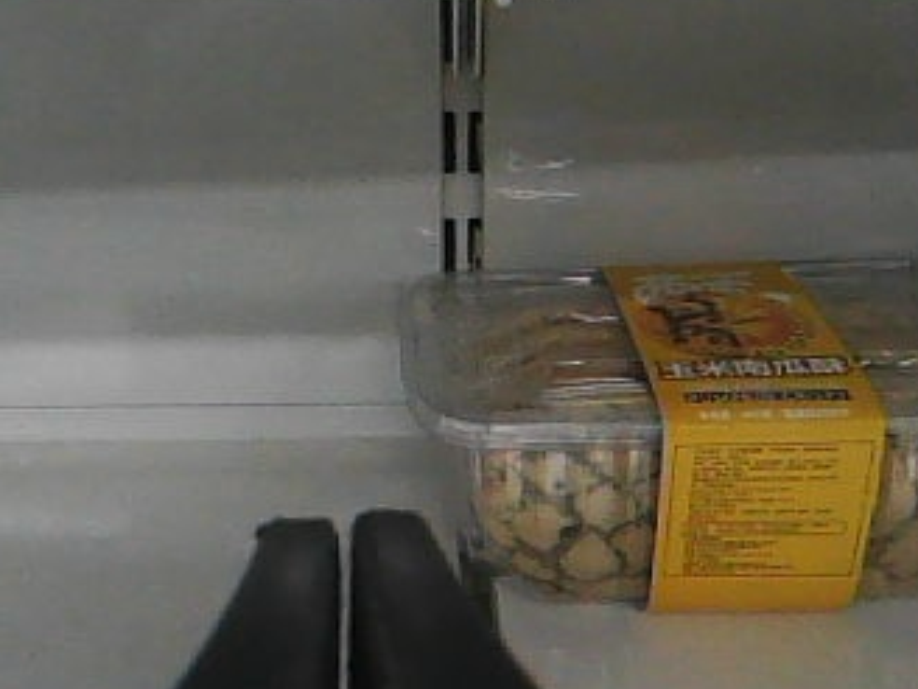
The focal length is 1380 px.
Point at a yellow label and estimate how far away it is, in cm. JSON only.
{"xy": [765, 399], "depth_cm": 47.5}
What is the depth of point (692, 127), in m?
0.599
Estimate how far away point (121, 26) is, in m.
0.595
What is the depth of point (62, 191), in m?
0.623
